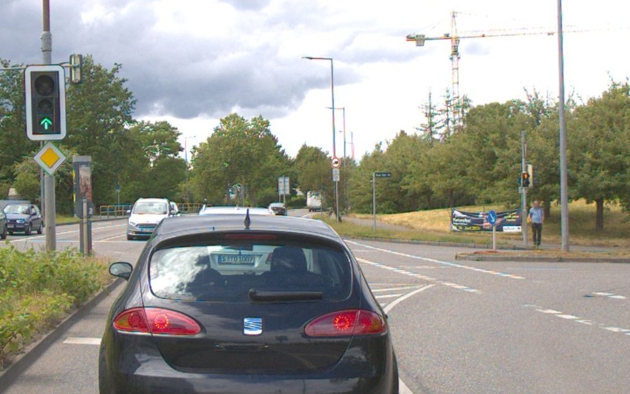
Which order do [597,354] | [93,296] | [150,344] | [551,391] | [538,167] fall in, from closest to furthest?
[150,344] → [551,391] → [597,354] → [93,296] → [538,167]

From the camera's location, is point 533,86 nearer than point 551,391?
No

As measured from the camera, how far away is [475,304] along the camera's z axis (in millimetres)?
16384

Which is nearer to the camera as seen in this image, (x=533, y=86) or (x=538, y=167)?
(x=538, y=167)

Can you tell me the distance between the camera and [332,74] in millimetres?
65034

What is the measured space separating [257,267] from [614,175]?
41.5 m

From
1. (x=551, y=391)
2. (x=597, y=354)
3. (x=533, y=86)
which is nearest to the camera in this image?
(x=551, y=391)

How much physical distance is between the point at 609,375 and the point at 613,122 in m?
38.9

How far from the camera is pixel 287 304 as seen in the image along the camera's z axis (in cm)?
532

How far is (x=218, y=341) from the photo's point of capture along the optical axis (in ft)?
17.1

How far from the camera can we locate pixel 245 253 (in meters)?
5.49

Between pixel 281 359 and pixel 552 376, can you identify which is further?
pixel 552 376

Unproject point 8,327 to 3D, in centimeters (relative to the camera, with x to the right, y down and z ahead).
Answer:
(-264, 108, 852)

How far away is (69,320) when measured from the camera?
12.1 m

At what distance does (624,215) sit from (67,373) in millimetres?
49246

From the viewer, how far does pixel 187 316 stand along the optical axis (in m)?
5.30

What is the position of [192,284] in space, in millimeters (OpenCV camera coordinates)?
(-721, 495, 5932)

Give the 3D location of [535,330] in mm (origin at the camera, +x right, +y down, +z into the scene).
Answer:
(2764, 1605, 13120)

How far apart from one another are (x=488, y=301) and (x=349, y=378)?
11.9 m

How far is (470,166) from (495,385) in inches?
1899

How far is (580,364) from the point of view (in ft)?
33.9

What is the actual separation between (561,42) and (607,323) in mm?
17393

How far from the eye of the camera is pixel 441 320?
14.3 meters
